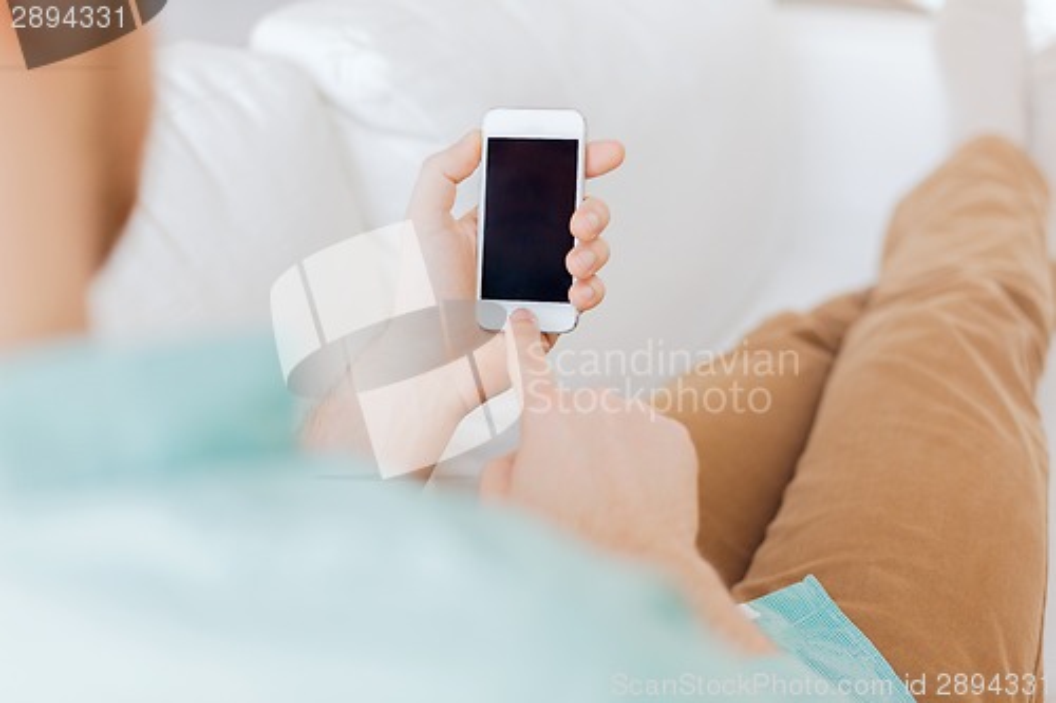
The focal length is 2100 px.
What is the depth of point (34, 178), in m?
0.74
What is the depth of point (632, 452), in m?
0.90
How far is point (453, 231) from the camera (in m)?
1.16
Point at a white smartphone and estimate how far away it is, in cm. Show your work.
Position in the image: (529, 216)
Endpoints: (501, 328), (537, 110)
Apparent size = √((537 − 501)² + (328 − 110)²) = 221 px
Actual size ≈ 12.0 cm
Depth = focal length × actual size / apparent size = 2100 × 12.0 / 221 = 114.0 cm
